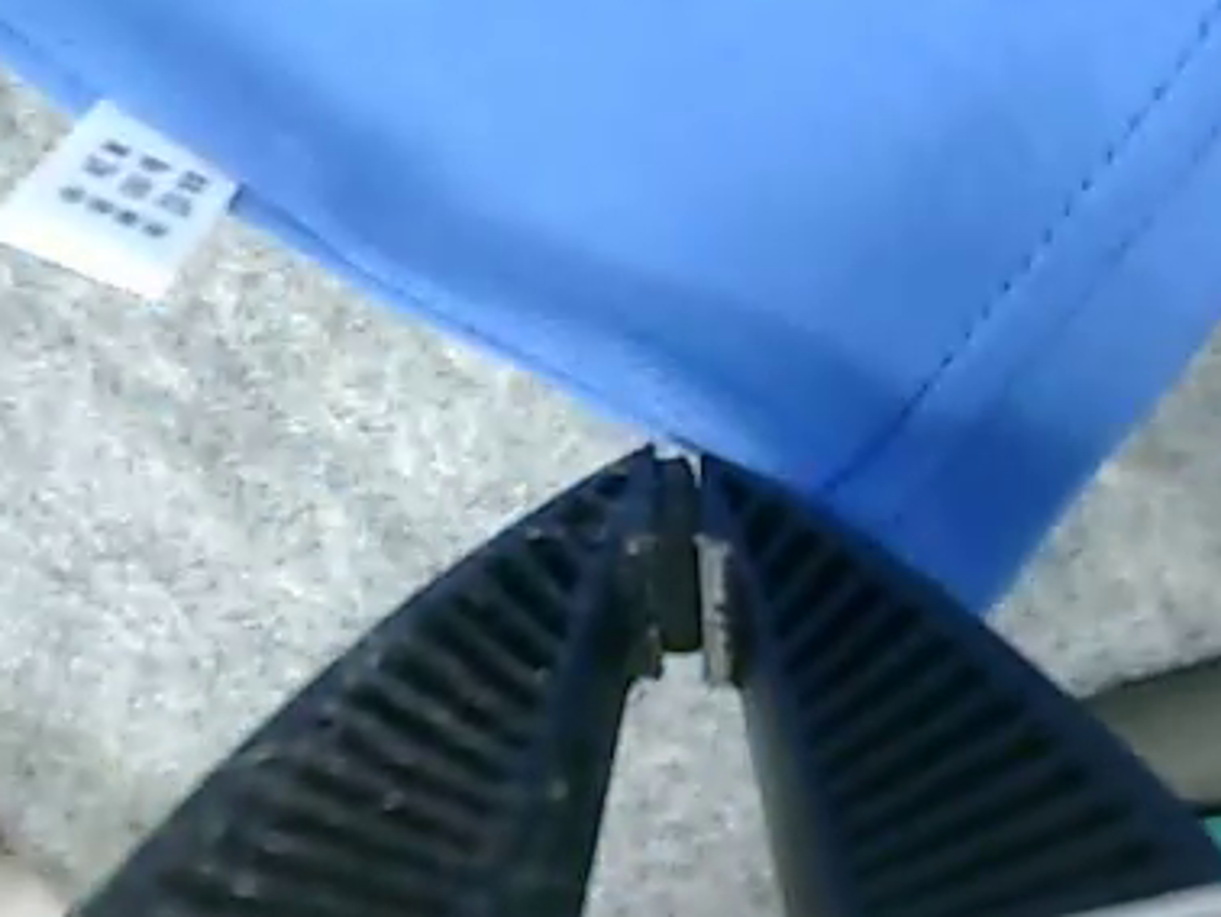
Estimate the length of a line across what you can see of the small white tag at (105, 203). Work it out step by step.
Actual size ≈ 1.7 cm
Edge pixels: (43, 164), (188, 256)
Apparent size = √((188 − 43)² + (256 − 164)²) = 172 px
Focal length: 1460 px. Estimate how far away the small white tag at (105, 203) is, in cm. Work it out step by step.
Distance from the camera = focal length × actual size ÷ apparent size = 1460 × 1.7 ÷ 172 = 14.4 cm
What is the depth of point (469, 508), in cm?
19.0
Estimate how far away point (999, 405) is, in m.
0.155
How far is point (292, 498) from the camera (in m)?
0.195
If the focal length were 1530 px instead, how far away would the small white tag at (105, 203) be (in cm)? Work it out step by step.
Distance from the camera = focal length × actual size ÷ apparent size = 1530 × 1.7 ÷ 172 = 15.1 cm
